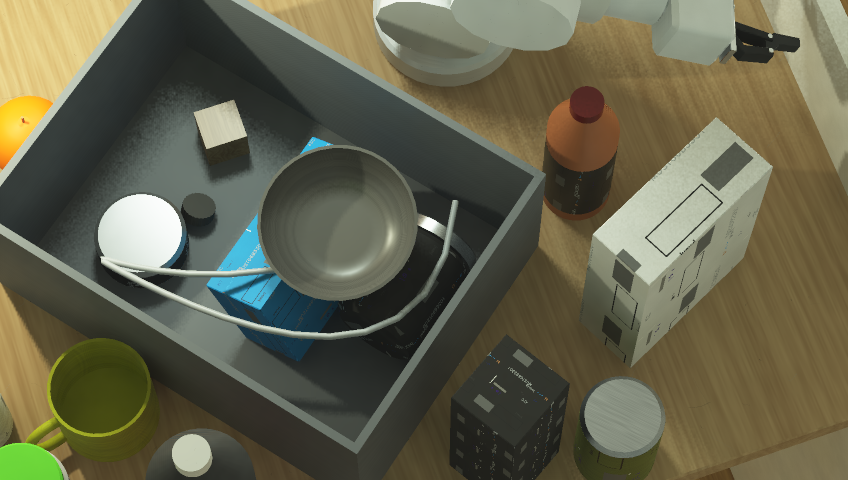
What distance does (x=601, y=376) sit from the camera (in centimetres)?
226.7

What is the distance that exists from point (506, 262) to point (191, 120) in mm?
355

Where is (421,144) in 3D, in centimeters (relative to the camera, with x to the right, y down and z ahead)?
(-0.2, -8.6, 224.7)

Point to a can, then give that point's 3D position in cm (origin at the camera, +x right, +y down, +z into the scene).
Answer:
(142, 236), at (-25.8, -0.3, 227.8)

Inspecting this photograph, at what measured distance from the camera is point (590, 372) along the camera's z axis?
226.8cm

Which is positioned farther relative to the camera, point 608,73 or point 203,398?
point 608,73

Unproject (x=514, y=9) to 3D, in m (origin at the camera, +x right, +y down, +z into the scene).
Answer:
(0.077, -0.195, 2.107)

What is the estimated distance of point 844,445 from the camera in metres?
2.63

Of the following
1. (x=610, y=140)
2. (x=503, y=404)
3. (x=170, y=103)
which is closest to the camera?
(x=503, y=404)

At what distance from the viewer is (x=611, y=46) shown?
7.839 feet

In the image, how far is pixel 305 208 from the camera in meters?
2.20

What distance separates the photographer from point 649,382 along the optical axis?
2.27 meters

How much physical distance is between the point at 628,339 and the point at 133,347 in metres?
0.44

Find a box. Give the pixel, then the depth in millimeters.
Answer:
(672,241), 2083 millimeters

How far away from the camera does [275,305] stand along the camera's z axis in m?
2.19

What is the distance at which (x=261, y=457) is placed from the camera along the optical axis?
2240 millimetres

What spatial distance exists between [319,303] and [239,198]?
154 millimetres

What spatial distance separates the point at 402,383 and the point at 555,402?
0.429 ft
